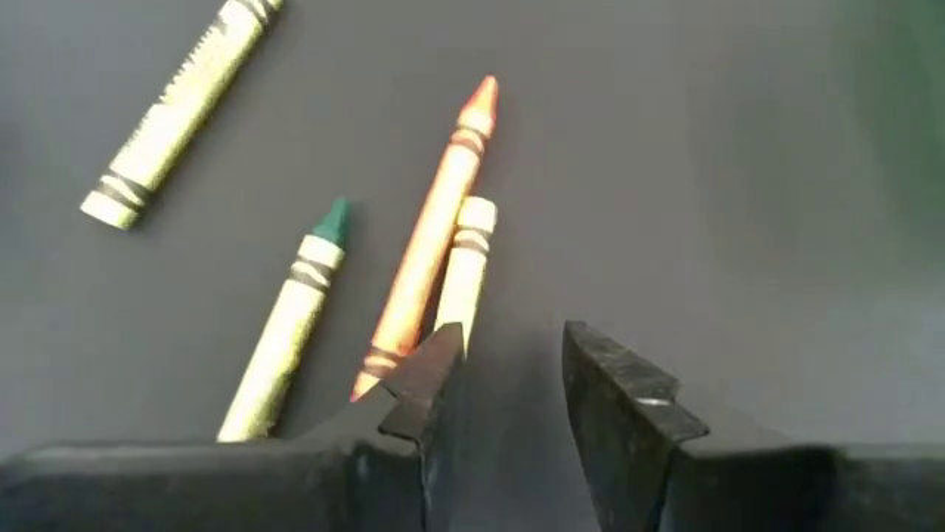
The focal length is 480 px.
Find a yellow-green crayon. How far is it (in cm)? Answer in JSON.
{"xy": [115, 201], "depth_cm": 11.4}
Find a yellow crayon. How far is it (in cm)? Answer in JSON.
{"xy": [464, 280], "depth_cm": 11.5}
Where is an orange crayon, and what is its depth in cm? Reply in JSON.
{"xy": [399, 325], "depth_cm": 11.2}
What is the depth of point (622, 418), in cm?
7.2
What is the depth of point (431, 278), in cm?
11.7
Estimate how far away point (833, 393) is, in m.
0.123
